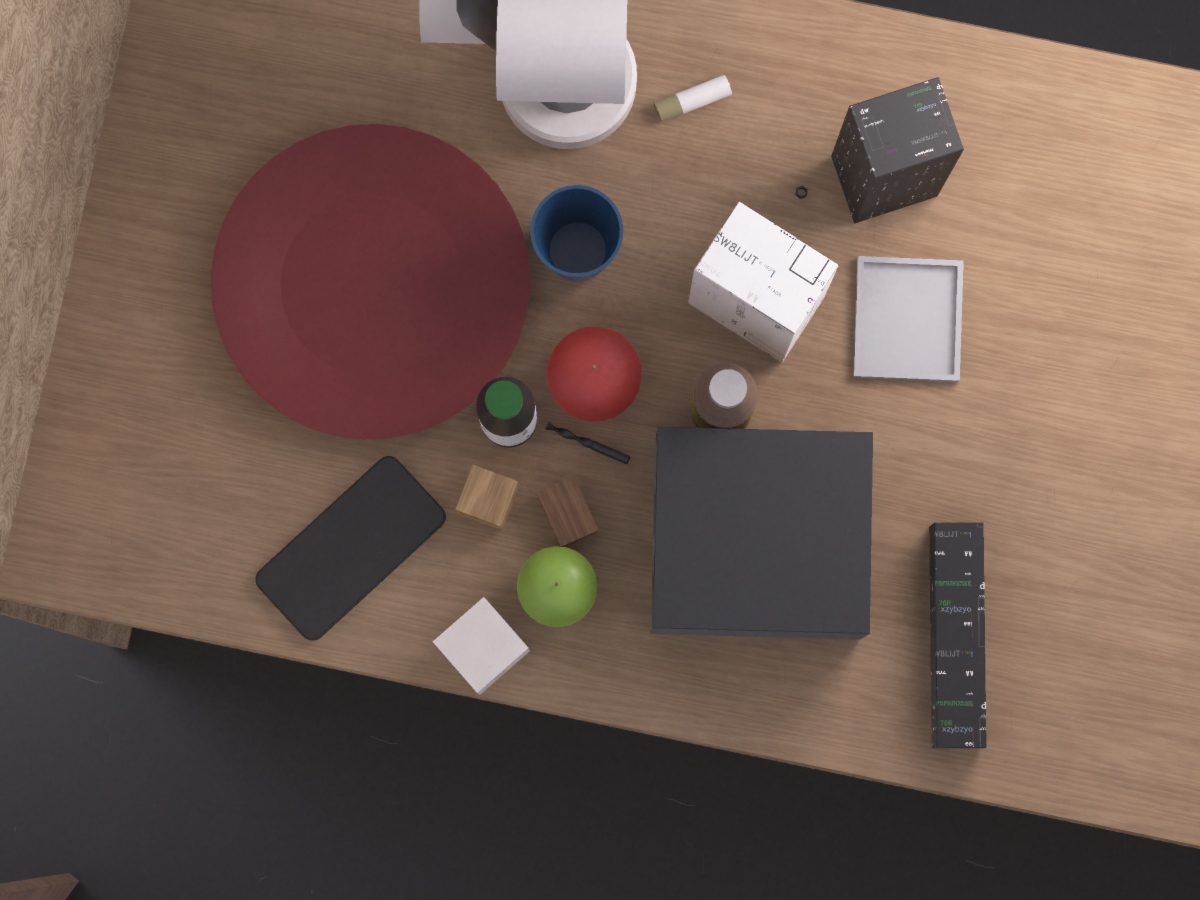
Distance of the phone located at (350, 548) from the lens?
2.62 meters.
Distance of the drill bit located at (591, 444) from the lens?
2.64 meters.
Distance of the block located at (487, 497) from the lens?
2.60 meters.
Distance of the cube located at (481, 646) from the lens?
2.57 meters.
